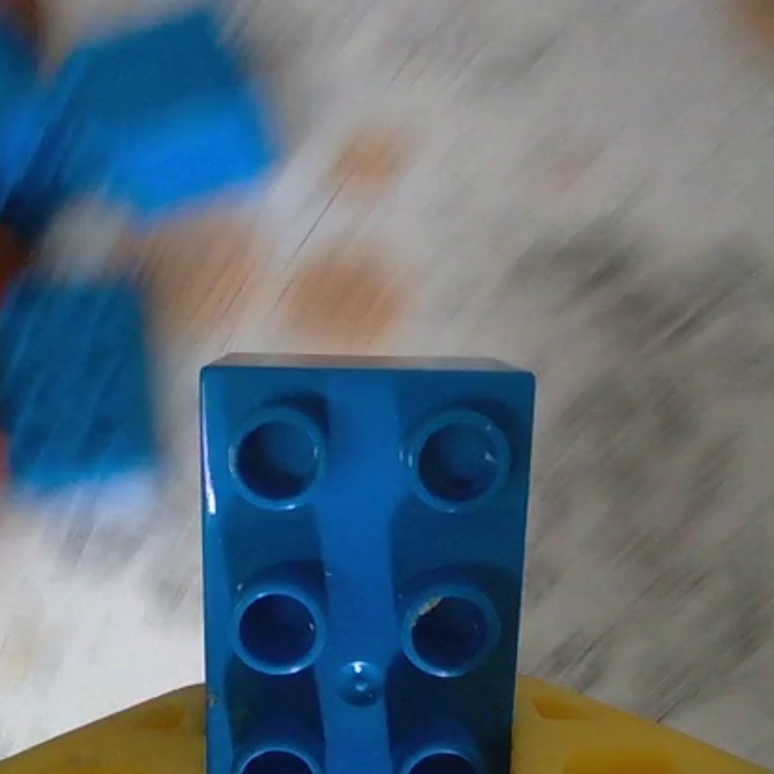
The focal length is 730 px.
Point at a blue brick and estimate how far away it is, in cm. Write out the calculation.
Pixel: (368, 478)
Edges: (207, 624), (518, 624)
Apparent span = 518 - 207 = 311 px
Physical span: about 3.0 cm
Depth = focal length * physical span / apparent span = 730 * 3.0 / 311 = 7.0 cm
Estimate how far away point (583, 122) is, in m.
0.184
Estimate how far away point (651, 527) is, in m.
0.165
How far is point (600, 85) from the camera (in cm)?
18.6
